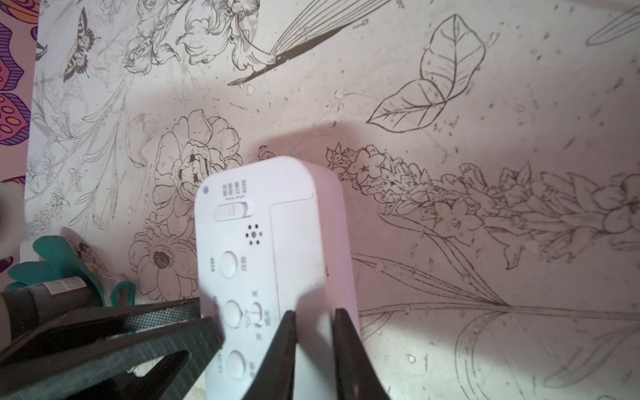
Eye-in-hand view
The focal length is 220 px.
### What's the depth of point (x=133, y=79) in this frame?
23.5 cm

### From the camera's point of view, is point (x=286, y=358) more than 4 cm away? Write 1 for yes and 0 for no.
1

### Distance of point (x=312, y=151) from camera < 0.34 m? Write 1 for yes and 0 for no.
1

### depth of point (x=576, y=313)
9.7 cm

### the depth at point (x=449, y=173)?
11.8 cm

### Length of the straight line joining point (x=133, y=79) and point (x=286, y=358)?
29.3 cm

